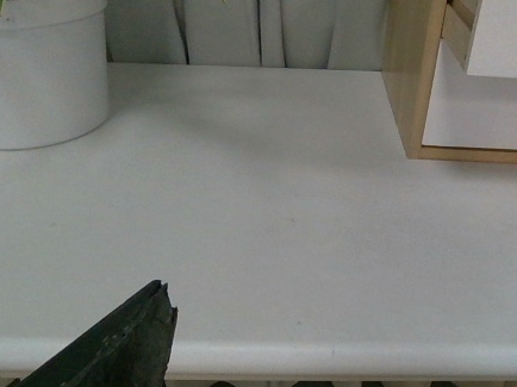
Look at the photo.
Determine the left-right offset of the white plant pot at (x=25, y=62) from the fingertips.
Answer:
Left: 25.4 cm
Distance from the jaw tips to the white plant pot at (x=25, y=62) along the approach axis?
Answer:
32.5 cm
